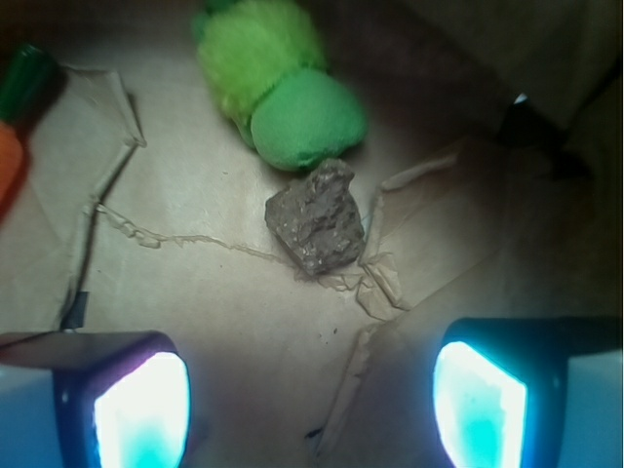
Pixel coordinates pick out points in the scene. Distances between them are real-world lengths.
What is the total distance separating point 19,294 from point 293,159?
11.5cm

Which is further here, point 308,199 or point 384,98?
point 384,98

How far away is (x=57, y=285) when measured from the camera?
0.379ft

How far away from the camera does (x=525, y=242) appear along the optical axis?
0.12 metres

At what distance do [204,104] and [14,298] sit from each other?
0.347ft

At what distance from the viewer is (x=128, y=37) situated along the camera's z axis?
0.423 feet

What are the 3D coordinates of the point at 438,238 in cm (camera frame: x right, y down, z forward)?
(5.5, 0.0, 12.4)

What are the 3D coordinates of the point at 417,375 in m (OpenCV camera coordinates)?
(0.045, 0.051, 0.117)

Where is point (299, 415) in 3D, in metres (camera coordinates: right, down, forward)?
(0.001, 0.063, 0.113)

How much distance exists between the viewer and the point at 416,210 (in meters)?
0.12

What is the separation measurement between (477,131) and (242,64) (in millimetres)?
95

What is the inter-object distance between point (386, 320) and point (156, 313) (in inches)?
3.34

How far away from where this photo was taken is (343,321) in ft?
0.39

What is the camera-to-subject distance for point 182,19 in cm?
12.6

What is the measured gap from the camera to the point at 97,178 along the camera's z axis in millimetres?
122

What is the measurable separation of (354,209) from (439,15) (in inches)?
2.65

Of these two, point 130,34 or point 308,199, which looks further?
point 130,34

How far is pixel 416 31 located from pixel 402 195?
62 mm

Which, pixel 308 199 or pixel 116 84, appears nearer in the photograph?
pixel 308 199

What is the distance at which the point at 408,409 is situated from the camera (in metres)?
0.12

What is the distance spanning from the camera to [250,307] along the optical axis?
4.66 inches
